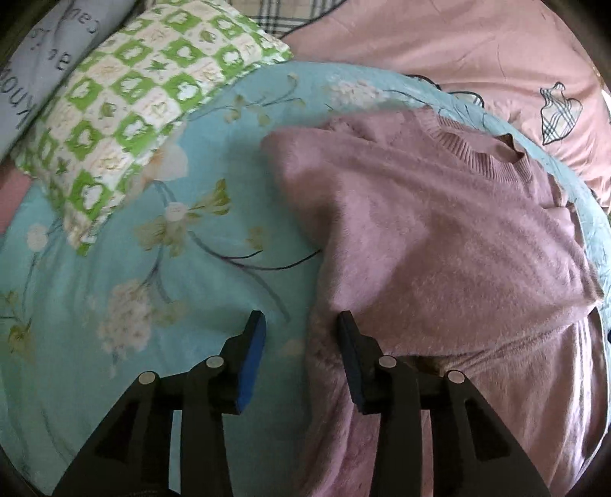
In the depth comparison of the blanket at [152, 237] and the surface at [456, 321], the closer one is the surface at [456, 321].
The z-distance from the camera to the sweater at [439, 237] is 14.1 cm.
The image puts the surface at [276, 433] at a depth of 10.4 cm.
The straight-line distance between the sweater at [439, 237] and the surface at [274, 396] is 14.5 cm.
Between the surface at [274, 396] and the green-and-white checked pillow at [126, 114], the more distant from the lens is the green-and-white checked pillow at [126, 114].
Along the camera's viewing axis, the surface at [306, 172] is 16.0 cm out.
